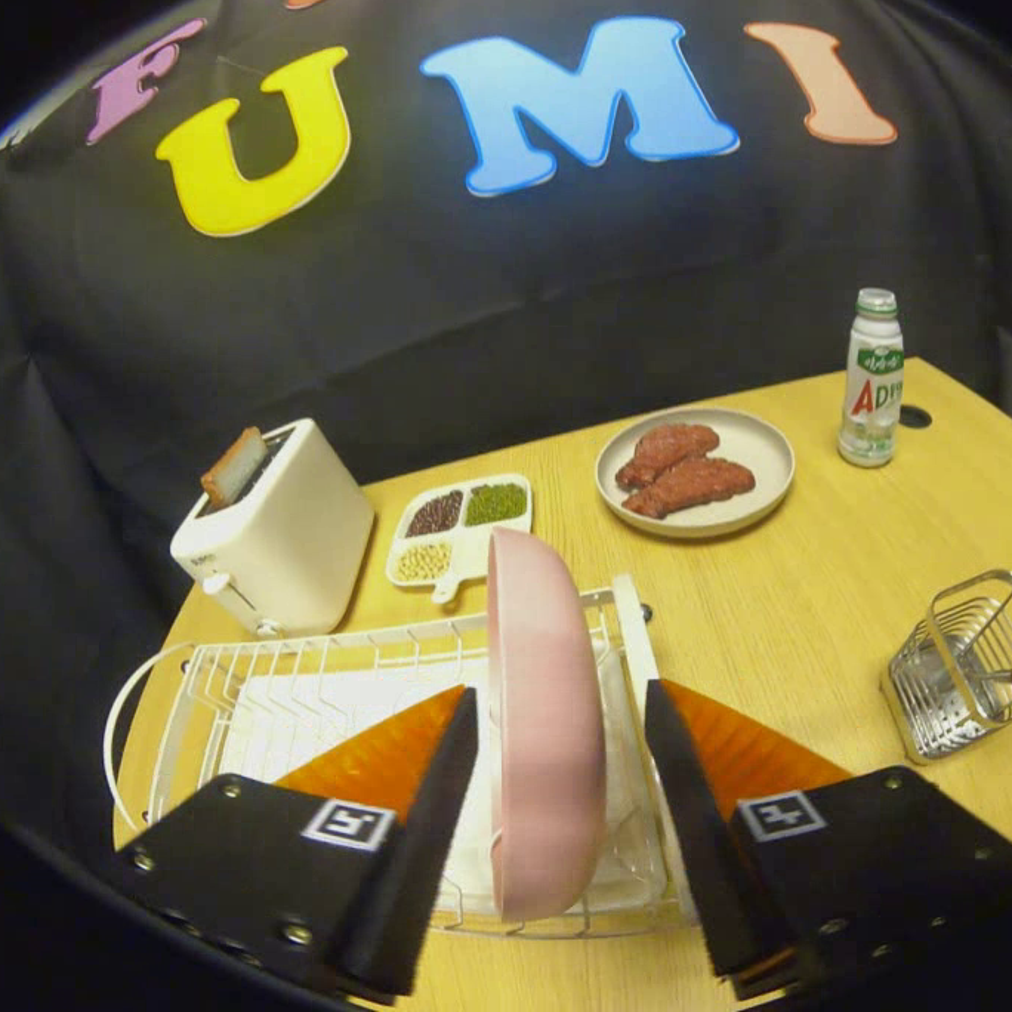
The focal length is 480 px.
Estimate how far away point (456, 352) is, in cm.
61.4
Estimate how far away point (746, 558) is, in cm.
38.2
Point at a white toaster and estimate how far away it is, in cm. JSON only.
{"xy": [270, 551], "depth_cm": 36.0}
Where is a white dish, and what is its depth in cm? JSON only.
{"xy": [756, 444], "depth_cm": 50.0}
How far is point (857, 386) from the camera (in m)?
0.382
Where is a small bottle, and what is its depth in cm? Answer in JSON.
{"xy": [875, 358], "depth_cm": 35.0}
